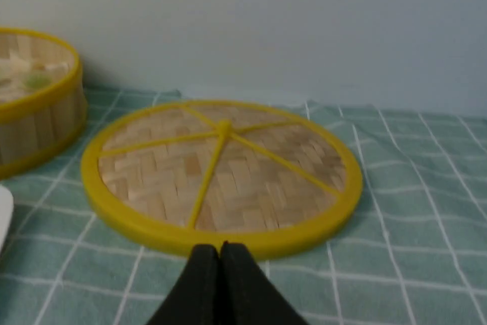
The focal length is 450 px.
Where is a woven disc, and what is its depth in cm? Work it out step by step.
Pixel: (225, 170)
Opposite edges: (84, 180), (357, 169)
Apparent size = √((357 - 84)² + (180 - 169)²) = 273 px
Real size ≈ 24.9 cm
Depth = focal length · real size / apparent size = 450 · 24.9 / 273 = 41.0 cm
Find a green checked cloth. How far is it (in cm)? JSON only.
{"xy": [412, 272], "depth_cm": 33.8}
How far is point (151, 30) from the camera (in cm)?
56.0
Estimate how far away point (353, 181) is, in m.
0.410
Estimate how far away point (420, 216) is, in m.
0.393
